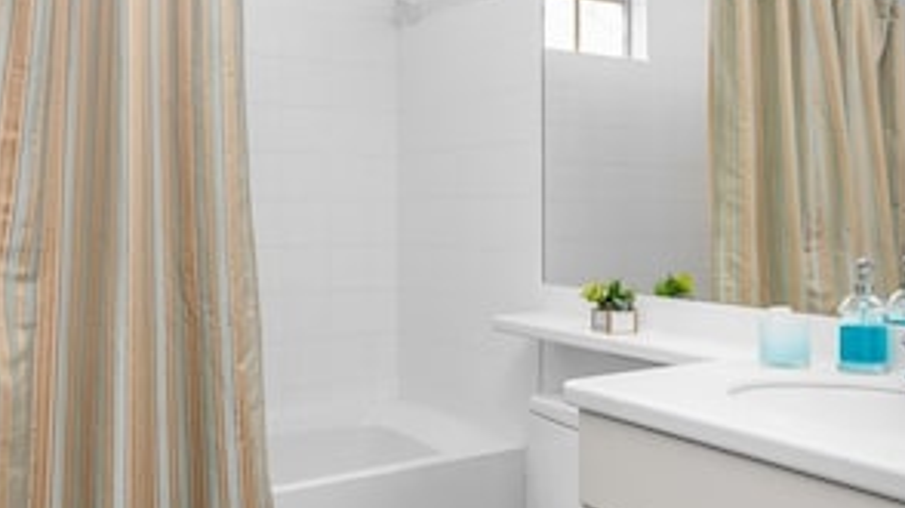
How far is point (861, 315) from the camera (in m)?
1.438
